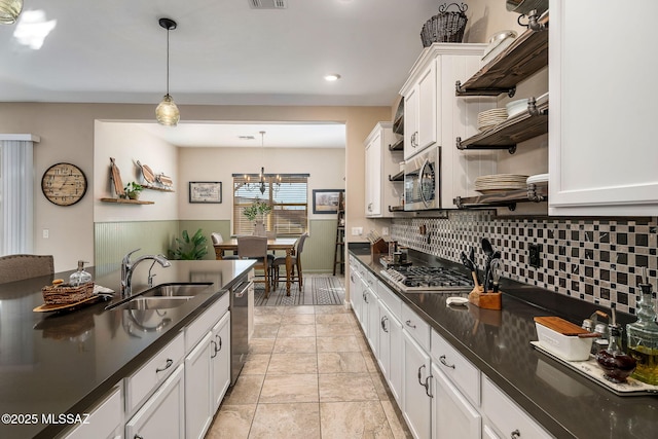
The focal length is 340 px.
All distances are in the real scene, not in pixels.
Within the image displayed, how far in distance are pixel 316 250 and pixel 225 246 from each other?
243cm

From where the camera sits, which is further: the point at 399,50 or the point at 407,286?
the point at 399,50

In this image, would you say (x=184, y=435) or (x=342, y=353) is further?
(x=342, y=353)

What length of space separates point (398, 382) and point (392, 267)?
91 cm

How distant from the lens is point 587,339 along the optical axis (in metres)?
0.97

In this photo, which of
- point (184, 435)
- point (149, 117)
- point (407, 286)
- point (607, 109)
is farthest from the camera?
point (149, 117)

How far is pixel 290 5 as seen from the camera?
247 cm

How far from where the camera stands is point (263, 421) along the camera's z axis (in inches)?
84.4

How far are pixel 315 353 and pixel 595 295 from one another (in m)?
2.45

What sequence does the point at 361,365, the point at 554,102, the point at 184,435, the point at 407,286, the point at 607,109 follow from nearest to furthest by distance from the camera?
the point at 607,109
the point at 554,102
the point at 184,435
the point at 407,286
the point at 361,365

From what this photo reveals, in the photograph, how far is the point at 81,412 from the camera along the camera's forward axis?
766mm

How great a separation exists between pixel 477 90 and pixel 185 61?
2.80 metres

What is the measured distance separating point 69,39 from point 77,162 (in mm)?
2016

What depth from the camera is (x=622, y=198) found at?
0.80 meters

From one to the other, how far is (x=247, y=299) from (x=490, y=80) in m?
2.46

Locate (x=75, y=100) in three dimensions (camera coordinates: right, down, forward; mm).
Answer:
(-3282, -1545, 4375)

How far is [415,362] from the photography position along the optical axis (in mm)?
1685

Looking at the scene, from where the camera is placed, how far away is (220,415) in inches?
86.4

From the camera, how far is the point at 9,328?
1.25 meters

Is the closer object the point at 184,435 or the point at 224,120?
the point at 184,435

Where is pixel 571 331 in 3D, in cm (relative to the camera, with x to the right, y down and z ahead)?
(72, 33, 100)

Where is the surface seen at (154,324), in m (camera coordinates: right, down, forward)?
(-0.68, 0.41, 1.32)

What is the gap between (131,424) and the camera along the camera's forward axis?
1.02m
